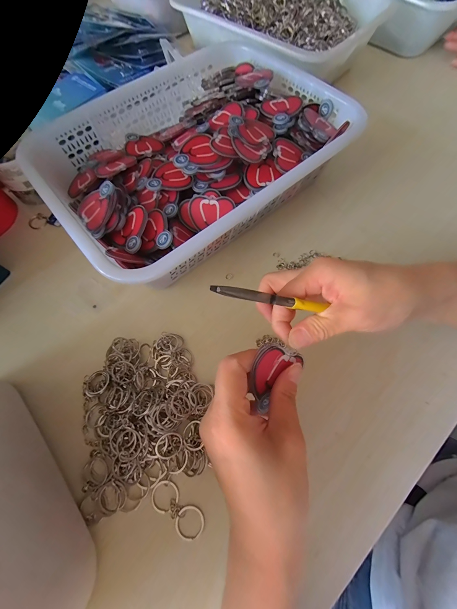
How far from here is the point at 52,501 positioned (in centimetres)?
17.9

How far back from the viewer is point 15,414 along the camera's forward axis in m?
0.206

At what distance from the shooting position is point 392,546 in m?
0.284

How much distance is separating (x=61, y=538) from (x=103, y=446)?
67 millimetres

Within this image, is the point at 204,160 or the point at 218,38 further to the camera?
the point at 218,38

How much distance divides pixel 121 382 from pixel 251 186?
0.256m

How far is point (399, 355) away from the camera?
26.3 centimetres

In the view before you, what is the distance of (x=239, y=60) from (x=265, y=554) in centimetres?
55.2

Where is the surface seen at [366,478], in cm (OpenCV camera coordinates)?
(12.6, 15.9, 22.1)

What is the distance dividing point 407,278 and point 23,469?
1.004ft

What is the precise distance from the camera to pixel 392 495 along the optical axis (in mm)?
216

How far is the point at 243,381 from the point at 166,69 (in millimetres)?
430

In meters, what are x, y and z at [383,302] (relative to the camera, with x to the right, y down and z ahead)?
(0.102, -0.001, 0.164)

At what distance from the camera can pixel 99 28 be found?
1.460 feet

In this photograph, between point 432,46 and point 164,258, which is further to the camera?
point 432,46

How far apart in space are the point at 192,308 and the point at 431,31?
629 mm

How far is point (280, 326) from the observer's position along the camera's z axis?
18.8 cm

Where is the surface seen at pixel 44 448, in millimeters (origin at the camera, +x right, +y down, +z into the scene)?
(-166, 131, 214)

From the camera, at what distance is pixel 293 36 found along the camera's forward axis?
1.409ft

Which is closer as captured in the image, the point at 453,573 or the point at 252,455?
the point at 252,455

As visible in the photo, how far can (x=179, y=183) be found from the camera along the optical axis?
0.283 m

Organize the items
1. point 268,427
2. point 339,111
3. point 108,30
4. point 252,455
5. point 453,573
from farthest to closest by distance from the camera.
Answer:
point 108,30, point 339,111, point 453,573, point 268,427, point 252,455

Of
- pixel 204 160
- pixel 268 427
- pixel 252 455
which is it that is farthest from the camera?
pixel 204 160
